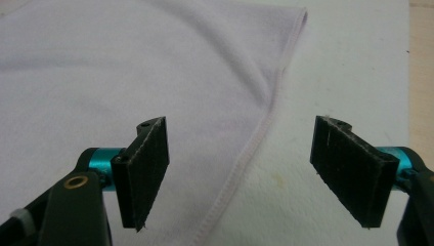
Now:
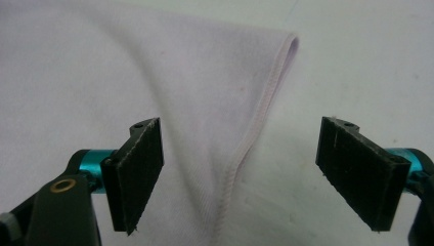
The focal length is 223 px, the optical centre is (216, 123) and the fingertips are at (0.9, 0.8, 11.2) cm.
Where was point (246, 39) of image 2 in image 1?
[272, 12]
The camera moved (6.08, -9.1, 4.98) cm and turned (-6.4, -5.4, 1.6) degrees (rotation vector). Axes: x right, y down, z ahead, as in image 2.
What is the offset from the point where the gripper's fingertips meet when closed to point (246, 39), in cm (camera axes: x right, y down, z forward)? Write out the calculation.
Same point in image 1: (272, 12)
Lens distortion: small
Corrected for the turn = (272, 12) rotated by (6.4, 5.4, -1.6) degrees = (296, -27)
Shift in y = -27 - 39 = -66 px
Pixels from centre = -27 - 123 = -150 px
Depth = (focal length × move down - pixels from centre × move ahead) / shift = (223 × (-9.1) - (-150) × 4.98) / (-66) = (-2029.3 - (-747)) / (-66) = -1282.3 / (-66) = 19.4 cm
Right of the camera = (x - centre x) × depth / focal length = (246 - 216) × 19.4 / 223 = 2.6 cm
Down from the camera = (y - centre y) × depth / focal length = (39 - 123) × 19.4 / 223 = -7.3 cm
Offset = (right, down, depth) - fingertips = (2.6, -7.3, 19.4) - (0.9, 0.8, 11.2) = (1.7, -8.1, 8.2) cm
Between the fingers? no
